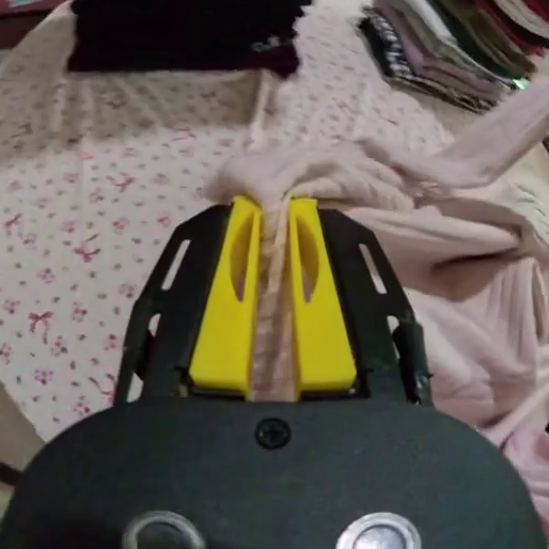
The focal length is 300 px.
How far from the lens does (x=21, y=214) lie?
280 mm

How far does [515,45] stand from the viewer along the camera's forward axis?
39.9 centimetres

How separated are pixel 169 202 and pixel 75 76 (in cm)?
29.5

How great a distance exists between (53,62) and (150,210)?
0.362m

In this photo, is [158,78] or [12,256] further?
[158,78]

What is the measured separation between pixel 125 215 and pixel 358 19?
80.3cm

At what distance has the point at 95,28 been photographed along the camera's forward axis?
11.18 inches

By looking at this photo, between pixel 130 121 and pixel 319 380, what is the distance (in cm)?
42.1

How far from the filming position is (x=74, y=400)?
252 millimetres

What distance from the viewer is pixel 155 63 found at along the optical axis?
37.0 cm

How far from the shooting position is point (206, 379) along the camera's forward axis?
69 millimetres

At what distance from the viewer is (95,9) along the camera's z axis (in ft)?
0.840

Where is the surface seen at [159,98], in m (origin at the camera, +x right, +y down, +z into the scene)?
(-0.174, -0.252, 0.373)

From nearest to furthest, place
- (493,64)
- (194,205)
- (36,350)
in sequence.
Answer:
(36,350), (194,205), (493,64)

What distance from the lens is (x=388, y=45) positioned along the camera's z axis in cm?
50.8

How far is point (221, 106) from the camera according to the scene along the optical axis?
395 millimetres

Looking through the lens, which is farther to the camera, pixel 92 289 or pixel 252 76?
pixel 252 76

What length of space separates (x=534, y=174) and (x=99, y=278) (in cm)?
93.3

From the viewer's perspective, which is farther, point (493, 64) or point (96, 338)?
point (493, 64)

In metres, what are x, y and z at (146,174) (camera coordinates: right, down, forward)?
(-0.159, -0.118, 0.337)

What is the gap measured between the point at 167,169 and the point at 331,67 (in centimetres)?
40.1

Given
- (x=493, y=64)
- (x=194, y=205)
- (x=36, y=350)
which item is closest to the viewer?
(x=36, y=350)

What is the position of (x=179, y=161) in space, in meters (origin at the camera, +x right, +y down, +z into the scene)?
(-0.122, -0.140, 0.352)
